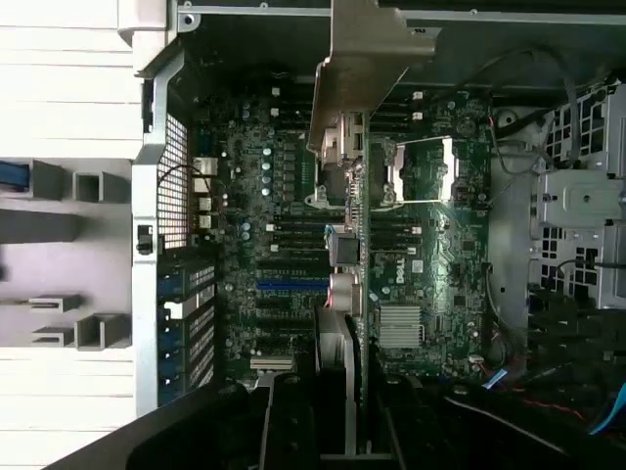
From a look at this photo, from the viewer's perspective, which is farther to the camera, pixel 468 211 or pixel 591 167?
pixel 468 211

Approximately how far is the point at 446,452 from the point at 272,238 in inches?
12.68

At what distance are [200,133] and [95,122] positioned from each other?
0.129 metres

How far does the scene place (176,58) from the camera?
0.866 feet

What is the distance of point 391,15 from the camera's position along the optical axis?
0.088 m

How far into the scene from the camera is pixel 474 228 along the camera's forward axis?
0.403 metres

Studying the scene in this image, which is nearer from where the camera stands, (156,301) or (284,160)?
(156,301)

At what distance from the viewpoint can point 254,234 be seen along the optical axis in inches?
15.76

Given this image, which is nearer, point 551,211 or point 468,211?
point 551,211

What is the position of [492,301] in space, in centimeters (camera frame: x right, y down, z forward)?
(19.3, 6.5, 41.0)

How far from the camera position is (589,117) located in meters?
0.351

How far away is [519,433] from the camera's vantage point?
8.4 cm

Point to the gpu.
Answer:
[343,249]

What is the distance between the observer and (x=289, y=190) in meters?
0.395

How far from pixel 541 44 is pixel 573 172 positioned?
0.354 feet

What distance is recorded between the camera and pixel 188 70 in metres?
0.283

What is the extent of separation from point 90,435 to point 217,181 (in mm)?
318

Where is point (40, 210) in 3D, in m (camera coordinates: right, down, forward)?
(-0.295, -0.032, 0.414)
